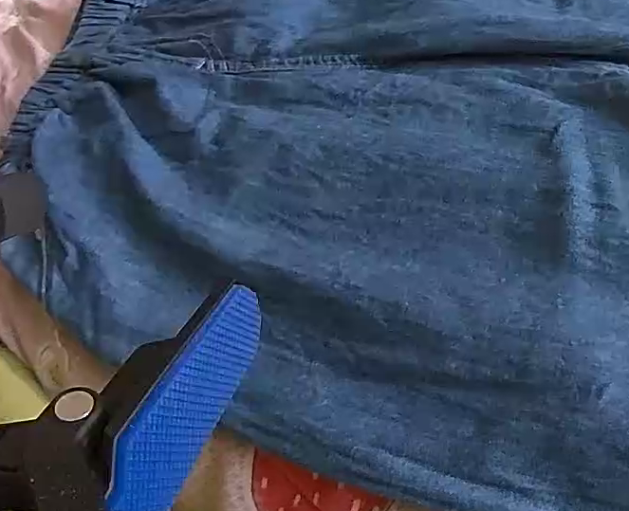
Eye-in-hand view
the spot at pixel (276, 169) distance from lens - 24.7 cm.
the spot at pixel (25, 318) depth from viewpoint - 28.5 cm.
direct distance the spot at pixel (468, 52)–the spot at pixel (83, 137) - 20.0 cm.
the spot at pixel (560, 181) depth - 20.3 cm.
